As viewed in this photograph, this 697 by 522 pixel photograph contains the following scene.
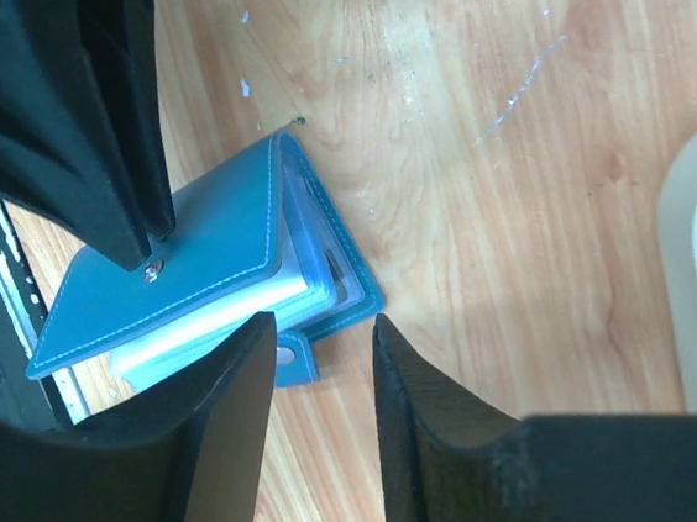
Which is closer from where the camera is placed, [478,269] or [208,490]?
[208,490]

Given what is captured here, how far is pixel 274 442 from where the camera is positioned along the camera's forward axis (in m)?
0.25

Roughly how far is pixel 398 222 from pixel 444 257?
2.2 centimetres

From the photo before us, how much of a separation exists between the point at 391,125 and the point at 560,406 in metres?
0.13

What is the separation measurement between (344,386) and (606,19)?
0.561 feet

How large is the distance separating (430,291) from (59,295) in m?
0.14

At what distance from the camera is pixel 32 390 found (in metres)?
0.28

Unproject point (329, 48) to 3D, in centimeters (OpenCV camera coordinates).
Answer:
(-0.7, -8.0, 19.8)

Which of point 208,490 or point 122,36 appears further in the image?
point 122,36

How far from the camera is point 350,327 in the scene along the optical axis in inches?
8.87

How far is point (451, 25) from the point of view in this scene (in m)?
0.19

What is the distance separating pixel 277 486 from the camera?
0.26 m

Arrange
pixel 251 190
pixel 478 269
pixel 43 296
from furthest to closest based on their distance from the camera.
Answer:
pixel 43 296 → pixel 478 269 → pixel 251 190

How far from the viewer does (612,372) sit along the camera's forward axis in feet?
0.67

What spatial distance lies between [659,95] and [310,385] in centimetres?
17.4

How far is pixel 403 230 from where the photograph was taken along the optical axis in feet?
0.69

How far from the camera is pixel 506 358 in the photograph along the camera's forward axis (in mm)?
213

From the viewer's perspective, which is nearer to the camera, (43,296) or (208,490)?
(208,490)

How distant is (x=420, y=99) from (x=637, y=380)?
13.4 cm

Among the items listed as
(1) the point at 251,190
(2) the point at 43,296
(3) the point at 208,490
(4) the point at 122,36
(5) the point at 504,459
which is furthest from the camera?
(2) the point at 43,296

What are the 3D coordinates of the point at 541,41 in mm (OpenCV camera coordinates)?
(66, -75, 181)

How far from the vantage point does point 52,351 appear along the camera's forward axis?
0.568 ft

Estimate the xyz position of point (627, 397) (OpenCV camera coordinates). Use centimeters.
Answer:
(10.7, 5.3, 20.5)
